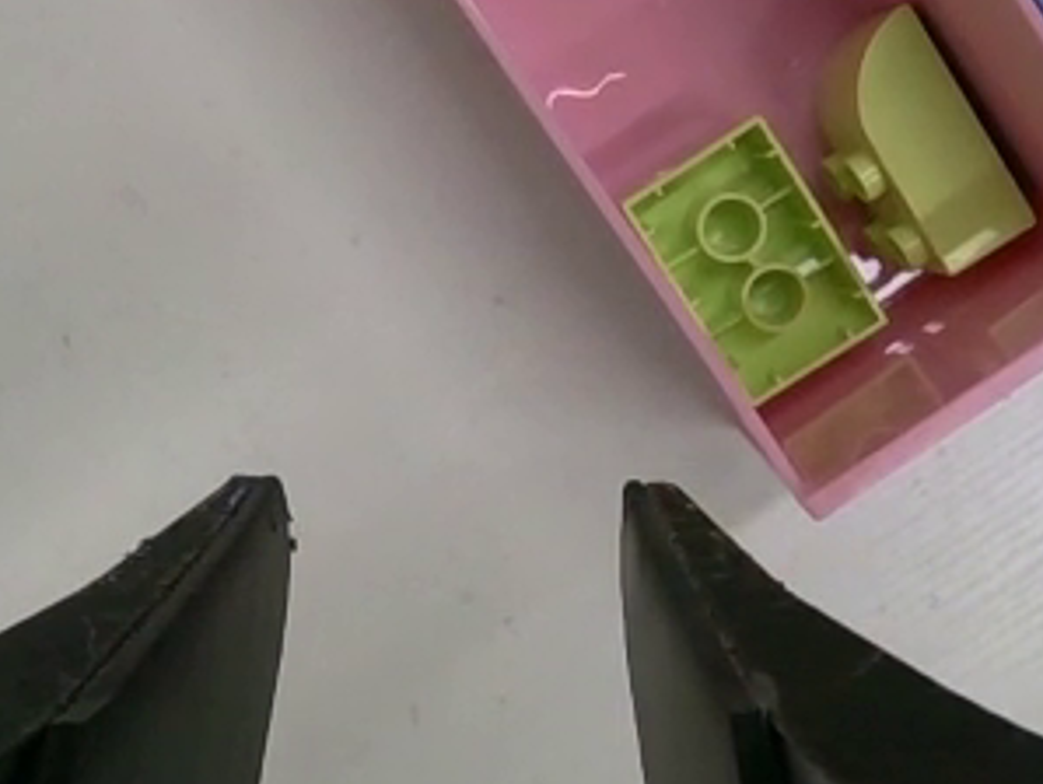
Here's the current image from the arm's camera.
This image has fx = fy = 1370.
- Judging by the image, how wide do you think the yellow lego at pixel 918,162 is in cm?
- 2.8cm
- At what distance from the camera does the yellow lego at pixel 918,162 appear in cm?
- 24.9cm
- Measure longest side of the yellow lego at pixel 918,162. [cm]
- 4.7cm
